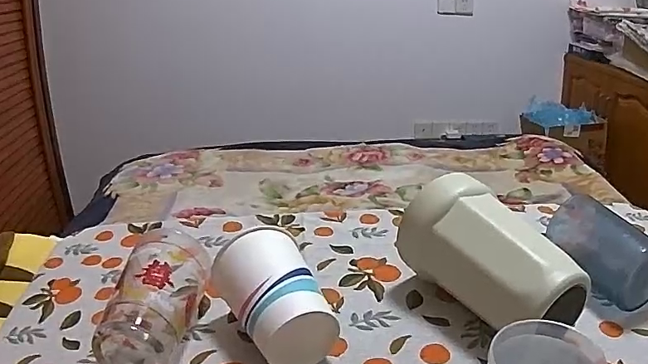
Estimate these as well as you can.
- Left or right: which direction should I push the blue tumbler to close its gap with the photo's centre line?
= left
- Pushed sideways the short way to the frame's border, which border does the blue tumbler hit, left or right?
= right
